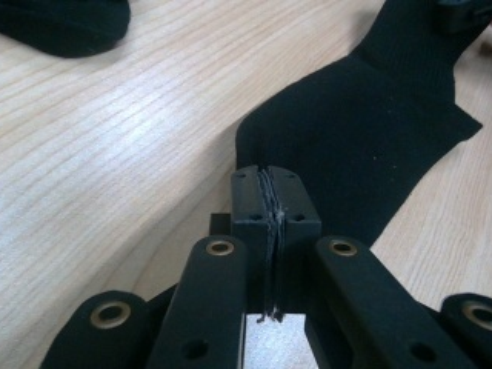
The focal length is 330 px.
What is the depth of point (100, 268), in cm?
10.6
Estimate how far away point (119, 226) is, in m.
0.114
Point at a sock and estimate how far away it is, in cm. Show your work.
Position in the image: (357, 139)
Opposite edges: (327, 66), (433, 165)
Span in pixels = √((433 − 327)² + (165 − 66)²) = 145 px
Real span ≈ 8.2 cm
Distance = focal length × real span ÷ span in pixels = 330 × 8.2 ÷ 145 = 18.7 cm
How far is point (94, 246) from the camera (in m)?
0.108
